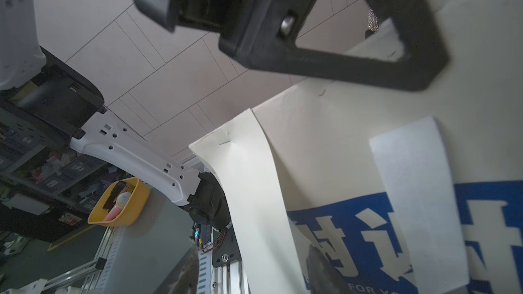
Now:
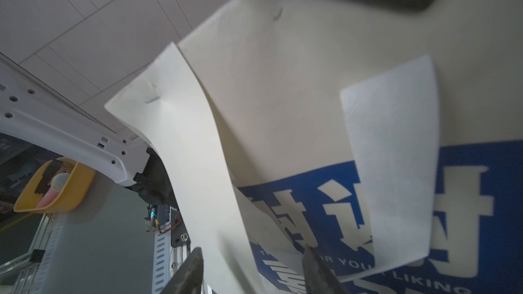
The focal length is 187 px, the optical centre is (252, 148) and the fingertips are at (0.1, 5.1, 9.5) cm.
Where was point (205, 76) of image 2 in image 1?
[269, 128]
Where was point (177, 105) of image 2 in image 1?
[244, 146]
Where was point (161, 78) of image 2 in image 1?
[235, 128]
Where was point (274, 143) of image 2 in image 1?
[319, 175]
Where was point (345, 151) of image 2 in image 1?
[378, 183]
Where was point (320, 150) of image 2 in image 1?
[358, 181]
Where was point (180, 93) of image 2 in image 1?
[247, 137]
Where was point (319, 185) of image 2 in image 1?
[356, 213]
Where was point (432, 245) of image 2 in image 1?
[472, 275]
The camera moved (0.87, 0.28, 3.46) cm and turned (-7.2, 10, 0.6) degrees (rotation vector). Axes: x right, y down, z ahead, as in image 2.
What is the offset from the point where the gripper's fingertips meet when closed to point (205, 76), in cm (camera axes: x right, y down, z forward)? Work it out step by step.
Same point in image 1: (269, 128)
Lens distortion: small
Corrected for the turn = (269, 128) rotated by (7.2, -10, -0.6) degrees = (236, 104)
Parallax in x = 236 - 205 = 31 px
Pixels from centre = 236 - 252 = -16 px
Depth = (focal length * move right - pixels from centre * move ahead) / parallax = (187 * 0.87 - (-16) * 3.46) / 31 = (162.69 - (-55.36)) / 31 = 218.05 / 31 = 7.0 cm
Right of the camera: about -1.7 cm
Down from the camera: about -2.5 cm
From the fingertips = (right, down, depth) - fingertips = (-1.7, -2.5, 7.0) - (0.1, 5.1, 9.5) = (-1.8, -7.6, -2.5) cm
If I closed now, would that point be between the fingertips? no
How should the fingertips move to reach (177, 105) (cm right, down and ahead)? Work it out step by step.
Same point in image 1: (244, 146)
Lens distortion: small
Corrected for the turn = (244, 146) rotated by (7.2, -10, -0.6) degrees = (210, 122)
Parallax in x = 210 - 177 = 33 px
Pixels from centre = 210 - 252 = -42 px
Depth = (focal length * move right - pixels from centre * move ahead) / parallax = (187 * 0.87 - (-42) * 3.46) / 33 = (162.69 - (-145.32)) / 33 = 308.01 / 33 = 9.3 cm
Right of the camera: about -3.7 cm
Down from the camera: about -2.0 cm
From the fingertips = (right, down, depth) - fingertips = (-3.7, -2.0, 9.3) - (0.1, 5.1, 9.5) = (-3.8, -7.1, -0.2) cm
If I closed now, would that point be between the fingertips? no
